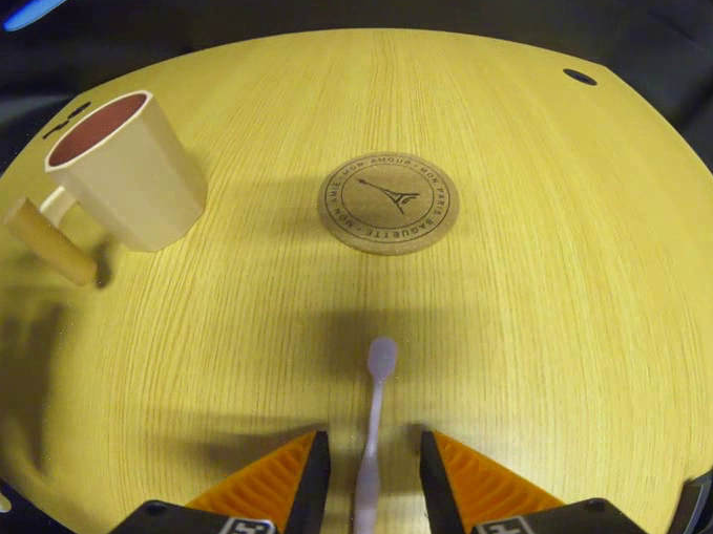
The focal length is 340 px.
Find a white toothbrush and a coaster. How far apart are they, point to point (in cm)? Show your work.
White toothbrush: at (382, 360), depth ≈ 16.2 cm
Coaster: at (386, 195), depth ≈ 21.2 cm
Offset across the image ≈ 11.0 cm
Depth offset = 21.2 − 16.2 = 5.0 cm
Straight-line distance = √(offset across the image² + depth offset²) = √(11.0² + 5.0²) = 12.1 cm
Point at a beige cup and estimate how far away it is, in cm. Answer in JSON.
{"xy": [125, 174], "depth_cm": 13.7}
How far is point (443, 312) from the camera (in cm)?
17.5
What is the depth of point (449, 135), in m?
0.24
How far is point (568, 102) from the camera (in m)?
0.27
